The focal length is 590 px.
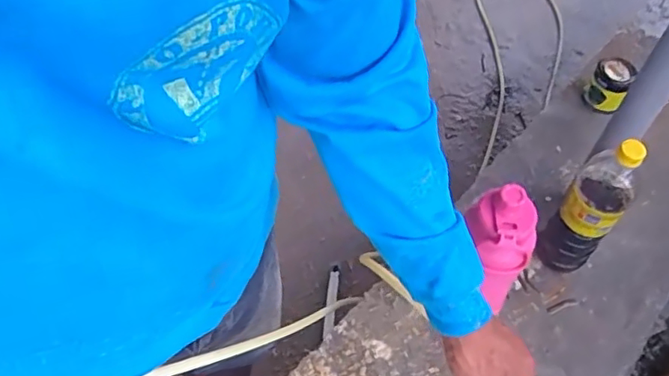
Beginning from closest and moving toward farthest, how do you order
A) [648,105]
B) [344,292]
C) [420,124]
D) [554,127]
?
1. [420,124]
2. [648,105]
3. [554,127]
4. [344,292]

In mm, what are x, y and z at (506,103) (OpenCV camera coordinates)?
(503, -246, 1682)

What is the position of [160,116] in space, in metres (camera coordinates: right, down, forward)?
(-0.080, -0.033, 0.279)

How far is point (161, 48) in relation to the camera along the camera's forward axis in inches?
9.50

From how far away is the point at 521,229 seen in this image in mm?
649

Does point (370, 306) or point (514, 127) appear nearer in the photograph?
point (370, 306)

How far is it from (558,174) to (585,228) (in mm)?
249

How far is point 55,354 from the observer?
0.326m

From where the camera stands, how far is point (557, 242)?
2.856 feet

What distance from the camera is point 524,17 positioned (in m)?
1.923

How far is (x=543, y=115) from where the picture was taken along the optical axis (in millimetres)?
1091

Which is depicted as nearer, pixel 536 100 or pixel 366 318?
pixel 366 318

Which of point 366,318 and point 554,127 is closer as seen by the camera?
point 366,318

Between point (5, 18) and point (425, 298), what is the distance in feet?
1.259

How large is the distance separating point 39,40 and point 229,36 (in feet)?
0.260

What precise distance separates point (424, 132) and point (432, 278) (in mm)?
123

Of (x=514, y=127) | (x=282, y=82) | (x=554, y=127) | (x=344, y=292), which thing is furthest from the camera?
(x=514, y=127)

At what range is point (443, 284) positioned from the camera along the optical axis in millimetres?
475

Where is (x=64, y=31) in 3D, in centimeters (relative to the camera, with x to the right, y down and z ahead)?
(-9.2, -5.4, 20.9)

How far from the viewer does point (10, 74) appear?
0.685 feet

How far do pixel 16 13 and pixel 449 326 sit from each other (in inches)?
15.86

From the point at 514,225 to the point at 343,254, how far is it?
786 millimetres

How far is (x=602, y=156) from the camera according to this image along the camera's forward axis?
74.5 centimetres
